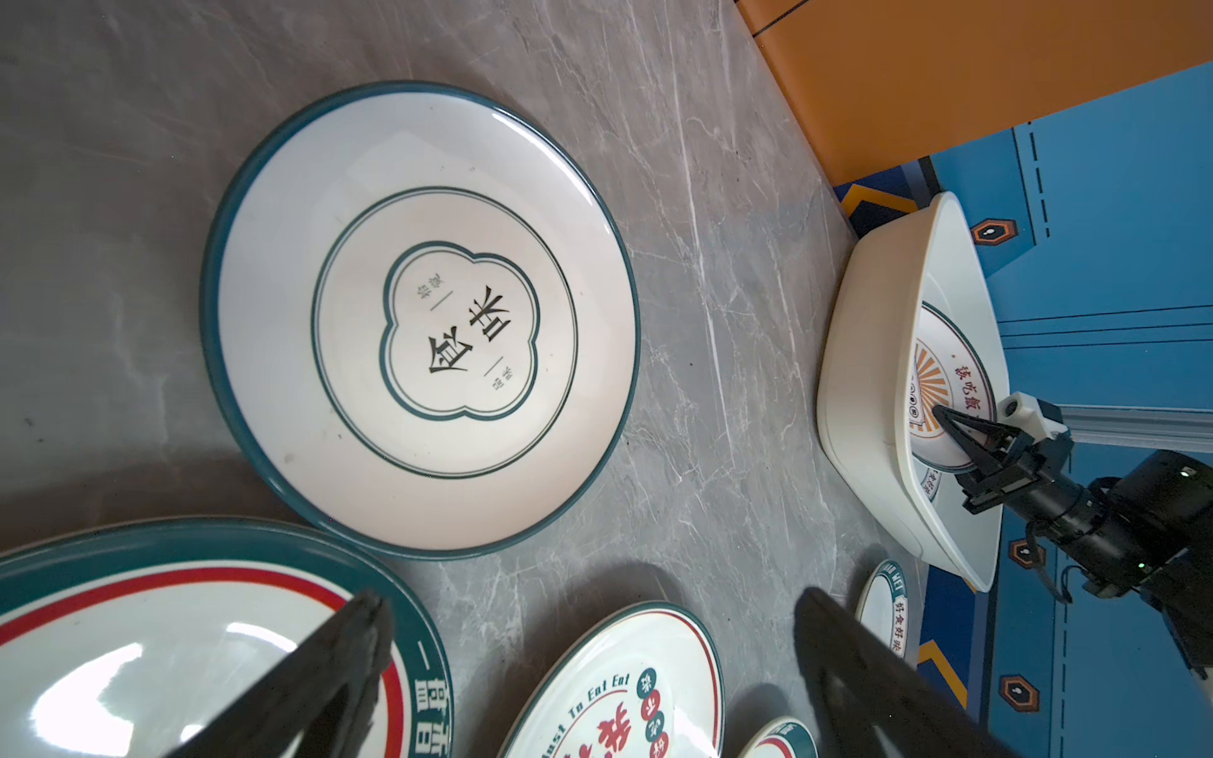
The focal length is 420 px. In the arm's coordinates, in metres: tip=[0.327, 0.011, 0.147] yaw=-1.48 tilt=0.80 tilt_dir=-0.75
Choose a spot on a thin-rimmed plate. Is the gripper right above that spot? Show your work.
Thin-rimmed plate: pixel (629, 698)
Going straight down, the gripper lands at: (417, 500)
Error right in the image ≈ 0.138 m
Error up in the image ≈ -0.145 m
Image right, in the arm's axes = (cos(yaw), sin(yaw)) = (cos(-1.48), sin(-1.48)) = (0.091, -0.996)
Image up, in the arm's axes = (-sin(yaw), cos(yaw)) = (0.996, 0.091)
Move = error right × image right + error up × image up = 0.138 × (0.091, -0.996) + (-0.145) × (0.996, 0.091) = (-0.132, -0.151) m
Target = tip + move = (0.327, 0.011) + (-0.132, -0.151) = (0.195, -0.140) m
Distance to move = √((-0.132)² + (-0.151)²) = 0.201 m
Lined up (within 0.02 m)? 0.201 ≥ 0.02, so no
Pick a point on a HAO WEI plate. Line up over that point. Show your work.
HAO WEI plate: pixel (423, 314)
Going straight down, the gripper lands at: (417, 500)
Error right in the image ≈ 0.003 m
Error up in the image ≈ 0.080 m
Image right, in the arm's axes = (cos(yaw), sin(yaw)) = (cos(-1.48), sin(-1.48)) = (0.091, -0.996)
Image up, in the arm's axes = (-sin(yaw), cos(yaw)) = (0.996, 0.091)
Move = error right × image right + error up × image up = 0.003 × (0.091, -0.996) + 0.080 × (0.996, 0.091) = (0.080, 0.004) m
Target = tip + move = (0.327, 0.011) + (0.080, 0.004) = (0.407, 0.015) m
Distance to move = √(0.080² + 0.004²) = 0.080 m
Lined up before the move (within 0.02 m)? 0.080 ≥ 0.02, so no
